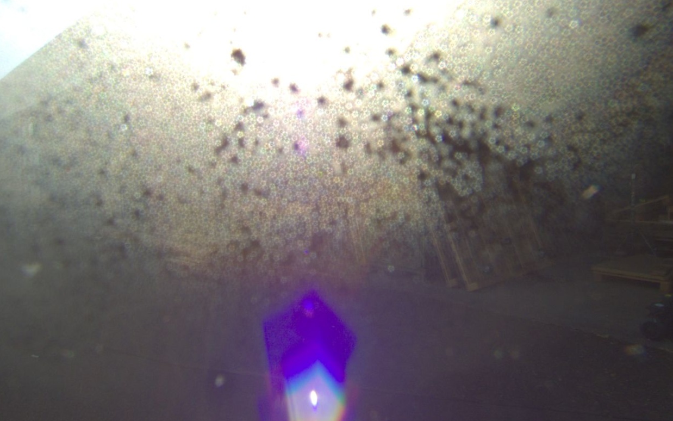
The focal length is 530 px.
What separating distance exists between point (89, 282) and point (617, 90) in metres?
17.3

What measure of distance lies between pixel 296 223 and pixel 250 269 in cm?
328

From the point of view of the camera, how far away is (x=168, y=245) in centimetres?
815

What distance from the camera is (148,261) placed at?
8229 mm

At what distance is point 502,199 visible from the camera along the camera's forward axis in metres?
7.21

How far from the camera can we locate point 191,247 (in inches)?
305

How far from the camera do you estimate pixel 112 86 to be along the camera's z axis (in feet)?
78.9

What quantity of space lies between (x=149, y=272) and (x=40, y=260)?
2.39 meters

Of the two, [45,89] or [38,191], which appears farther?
[38,191]

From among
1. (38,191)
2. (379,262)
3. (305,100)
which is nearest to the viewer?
(379,262)

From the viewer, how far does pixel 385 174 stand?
8.07 meters

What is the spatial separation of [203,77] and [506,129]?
13271 mm

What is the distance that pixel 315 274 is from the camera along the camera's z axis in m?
7.01

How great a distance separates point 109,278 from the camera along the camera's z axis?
22.9 ft

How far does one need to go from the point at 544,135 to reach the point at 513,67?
21.0ft

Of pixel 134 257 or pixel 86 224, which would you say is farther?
pixel 86 224

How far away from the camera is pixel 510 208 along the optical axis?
727cm

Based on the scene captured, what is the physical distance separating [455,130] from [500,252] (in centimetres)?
431

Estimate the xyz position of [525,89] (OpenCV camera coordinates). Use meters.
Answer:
(6.98, -4.31, 20.16)

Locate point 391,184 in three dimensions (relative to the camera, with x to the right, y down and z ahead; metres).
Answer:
(0.76, -0.36, 7.59)

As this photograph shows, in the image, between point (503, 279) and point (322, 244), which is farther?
point (322, 244)

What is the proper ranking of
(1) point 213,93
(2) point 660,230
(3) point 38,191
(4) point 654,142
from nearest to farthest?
(2) point 660,230 → (4) point 654,142 → (3) point 38,191 → (1) point 213,93

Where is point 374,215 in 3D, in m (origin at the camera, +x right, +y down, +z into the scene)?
(0.53, 0.07, 7.73)
